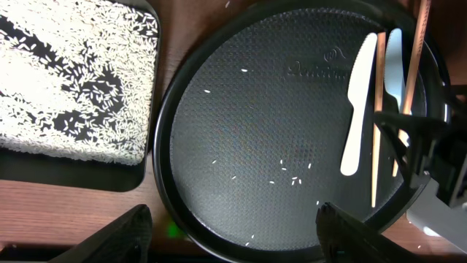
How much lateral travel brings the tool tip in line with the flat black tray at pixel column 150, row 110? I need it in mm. Left 90 millimeters.
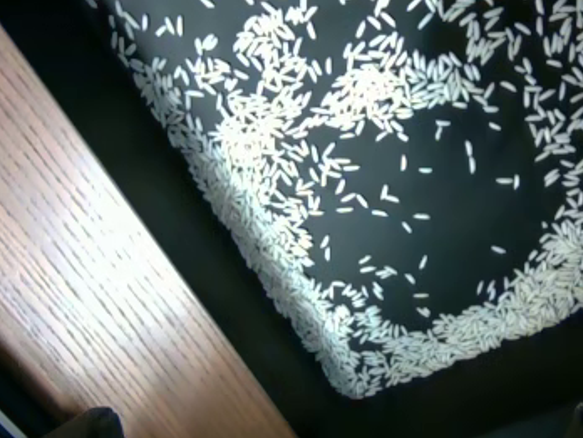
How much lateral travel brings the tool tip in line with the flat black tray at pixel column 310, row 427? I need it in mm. Left 16 millimeters.
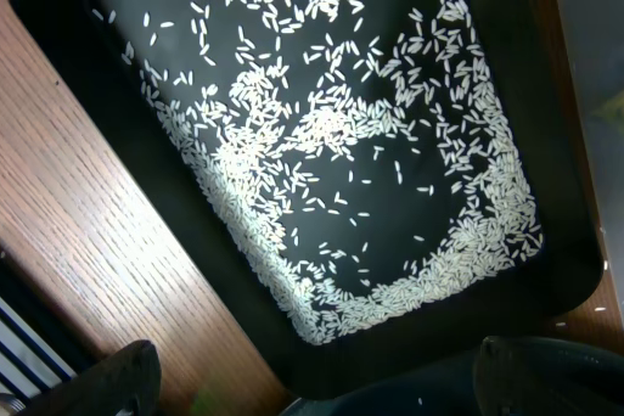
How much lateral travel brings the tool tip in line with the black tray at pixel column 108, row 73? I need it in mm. Left 105 millimeters.
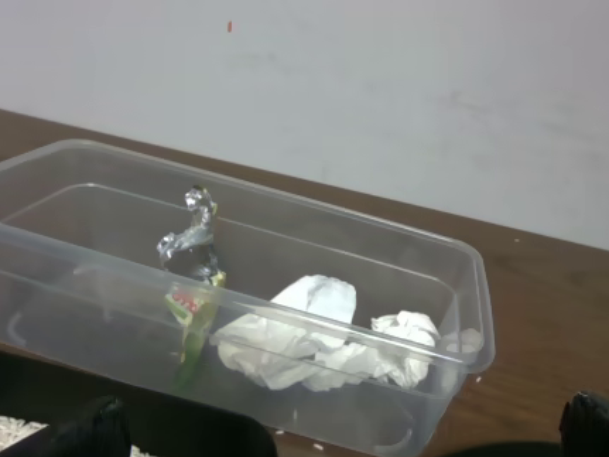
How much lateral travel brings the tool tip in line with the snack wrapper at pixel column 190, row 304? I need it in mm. Left 80 millimeters.
